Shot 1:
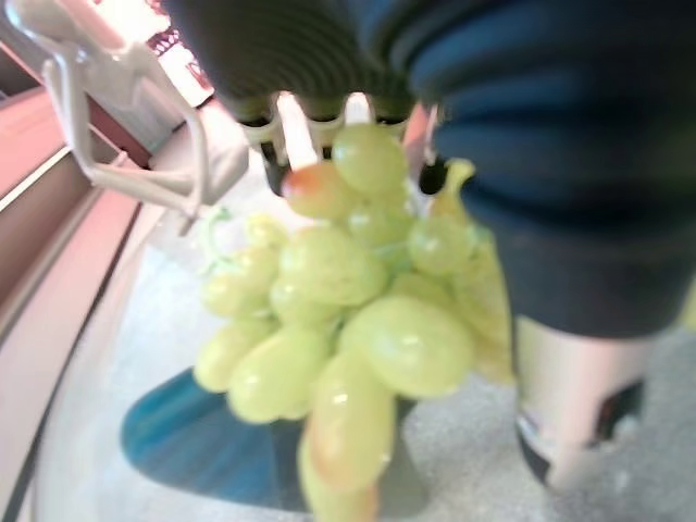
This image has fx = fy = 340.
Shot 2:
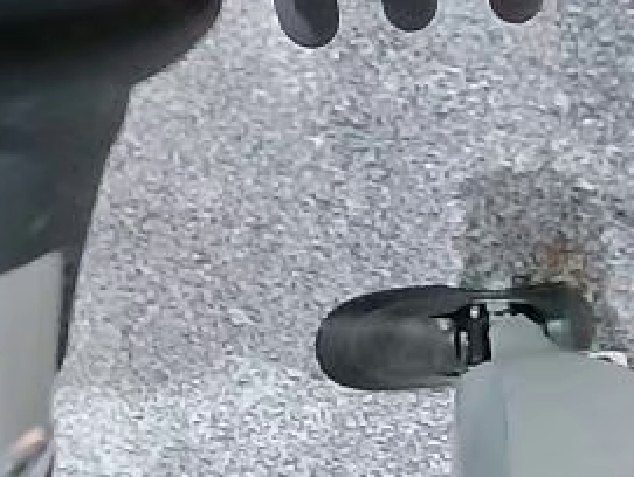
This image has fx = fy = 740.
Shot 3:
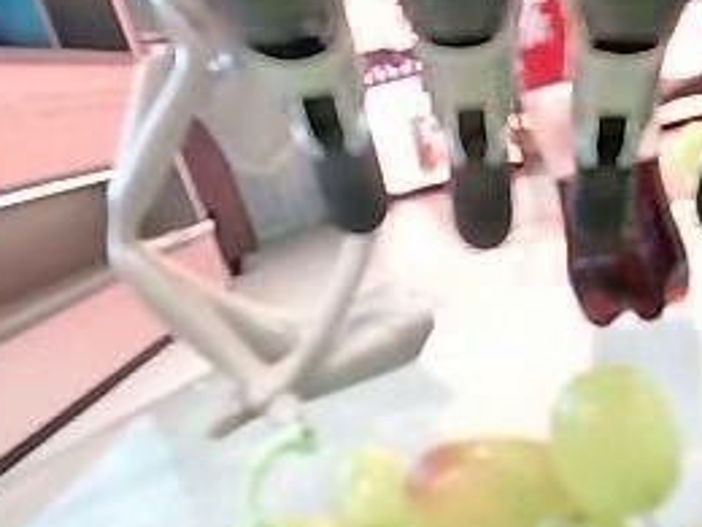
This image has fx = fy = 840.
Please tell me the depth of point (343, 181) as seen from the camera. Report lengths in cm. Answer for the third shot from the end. Approximately 10.7 centimetres
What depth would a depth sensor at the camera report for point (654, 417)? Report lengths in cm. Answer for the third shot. Approximately 15.1 centimetres
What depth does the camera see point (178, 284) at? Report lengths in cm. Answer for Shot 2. Approximately 58.1 centimetres
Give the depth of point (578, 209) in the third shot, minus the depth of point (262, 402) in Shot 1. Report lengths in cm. 4.4 centimetres
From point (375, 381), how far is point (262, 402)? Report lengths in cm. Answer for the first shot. Approximately 3.9 centimetres
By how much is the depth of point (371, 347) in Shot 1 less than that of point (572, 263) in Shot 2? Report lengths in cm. 43.1 centimetres
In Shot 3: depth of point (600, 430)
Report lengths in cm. Approximately 15.0 centimetres
